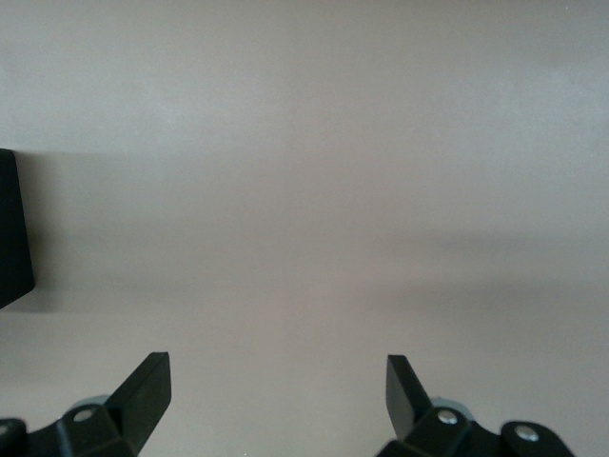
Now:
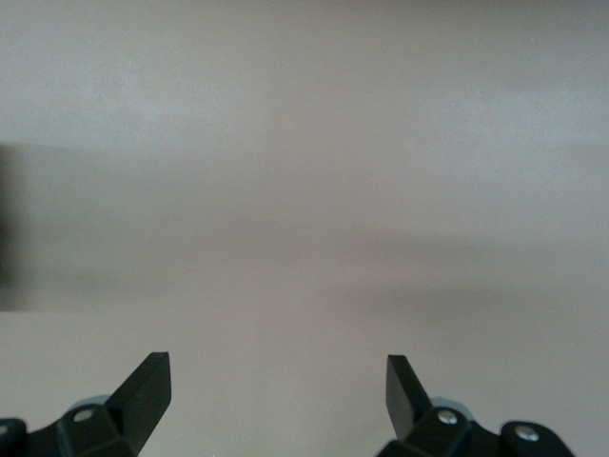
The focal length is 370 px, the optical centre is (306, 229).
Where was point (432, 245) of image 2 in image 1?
[462, 236]
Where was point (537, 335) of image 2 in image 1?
[583, 330]
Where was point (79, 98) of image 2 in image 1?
[102, 105]
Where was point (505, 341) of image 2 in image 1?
[547, 336]
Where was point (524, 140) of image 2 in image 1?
[561, 119]
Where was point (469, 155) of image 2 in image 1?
[499, 139]
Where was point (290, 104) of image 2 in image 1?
[307, 96]
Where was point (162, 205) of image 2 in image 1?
[184, 205]
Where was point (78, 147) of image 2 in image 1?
[103, 152]
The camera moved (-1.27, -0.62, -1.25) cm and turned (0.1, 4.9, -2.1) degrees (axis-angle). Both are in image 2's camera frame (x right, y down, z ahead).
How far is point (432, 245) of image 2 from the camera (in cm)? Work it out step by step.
Same point in image 1: (462, 236)
Lens distortion: small
Without the rotation = (462, 236) rotated by (-0.1, -4.9, 2.1) degrees = (426, 241)
Parallax in x = 426 - 432 = -6 px, too small to triangulate
Depth by eye ≈ 56.7 cm
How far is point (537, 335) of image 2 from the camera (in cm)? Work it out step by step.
Same point in image 1: (583, 330)
Lens distortion: small
Without the rotation = (583, 330) rotated by (-0.1, -4.9, 2.1) degrees = (533, 334)
Parallax in x = 533 - 537 = -4 px, too small to triangulate
Depth by eye ≈ 60.1 cm
